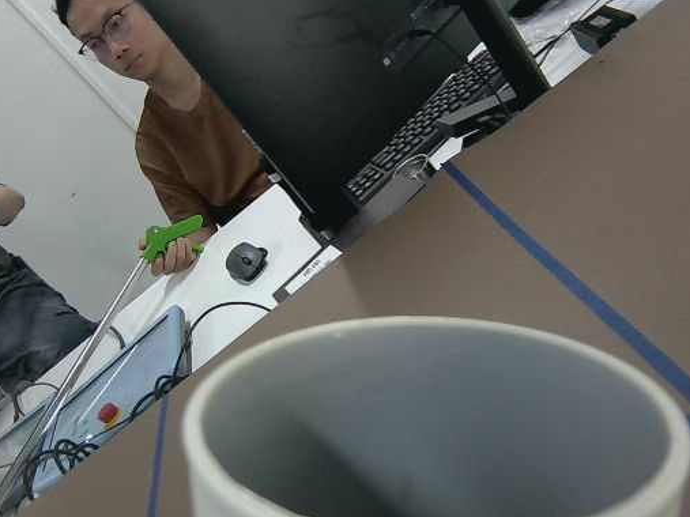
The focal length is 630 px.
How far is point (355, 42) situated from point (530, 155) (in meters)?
0.247

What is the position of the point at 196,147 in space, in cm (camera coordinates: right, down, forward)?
(-35.6, -26.6, 152.1)

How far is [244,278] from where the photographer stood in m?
1.064

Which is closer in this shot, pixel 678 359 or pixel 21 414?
pixel 678 359

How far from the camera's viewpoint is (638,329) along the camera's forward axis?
36.6 centimetres

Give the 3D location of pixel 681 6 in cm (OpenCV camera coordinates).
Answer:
(32.4, -24.4, 59.6)

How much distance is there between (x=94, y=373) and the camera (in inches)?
44.38

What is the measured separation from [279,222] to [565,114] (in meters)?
0.674

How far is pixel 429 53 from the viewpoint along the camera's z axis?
74.9cm

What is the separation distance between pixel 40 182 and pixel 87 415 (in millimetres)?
1663

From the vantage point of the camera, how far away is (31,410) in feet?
3.978

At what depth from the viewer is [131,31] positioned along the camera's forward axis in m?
1.372

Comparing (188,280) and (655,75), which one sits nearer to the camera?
(655,75)

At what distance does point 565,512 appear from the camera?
0.455 feet

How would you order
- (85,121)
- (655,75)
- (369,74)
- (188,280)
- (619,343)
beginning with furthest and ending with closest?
(85,121), (188,280), (369,74), (655,75), (619,343)

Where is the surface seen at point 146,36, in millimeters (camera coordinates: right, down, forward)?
(-436, -489, 1395)

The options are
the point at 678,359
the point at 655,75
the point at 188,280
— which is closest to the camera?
the point at 678,359

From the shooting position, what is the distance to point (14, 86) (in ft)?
7.479

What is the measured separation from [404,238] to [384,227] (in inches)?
1.89

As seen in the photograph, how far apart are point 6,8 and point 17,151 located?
49.6cm

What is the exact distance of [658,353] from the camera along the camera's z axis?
0.346 m

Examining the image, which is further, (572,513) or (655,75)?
(655,75)

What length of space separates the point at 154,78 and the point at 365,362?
144.9 cm
